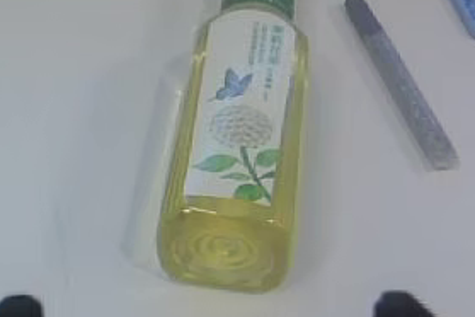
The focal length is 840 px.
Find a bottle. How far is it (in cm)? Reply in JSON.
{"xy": [232, 184], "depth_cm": 35.6}
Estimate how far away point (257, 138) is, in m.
0.37
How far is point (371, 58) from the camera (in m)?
0.49
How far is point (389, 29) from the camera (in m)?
0.51
